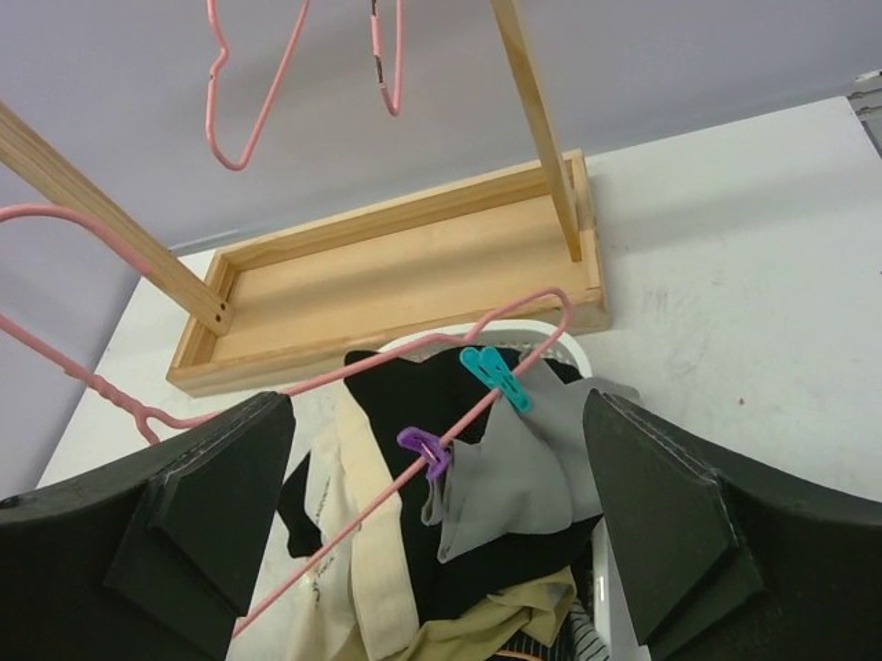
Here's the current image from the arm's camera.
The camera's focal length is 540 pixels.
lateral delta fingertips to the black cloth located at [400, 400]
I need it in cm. left: 2.8 centimeters
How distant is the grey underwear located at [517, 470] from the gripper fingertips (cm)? 21.5 centimeters
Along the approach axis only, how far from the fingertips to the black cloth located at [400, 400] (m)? 0.163 meters
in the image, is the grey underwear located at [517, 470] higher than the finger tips no
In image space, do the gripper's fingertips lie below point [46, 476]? no
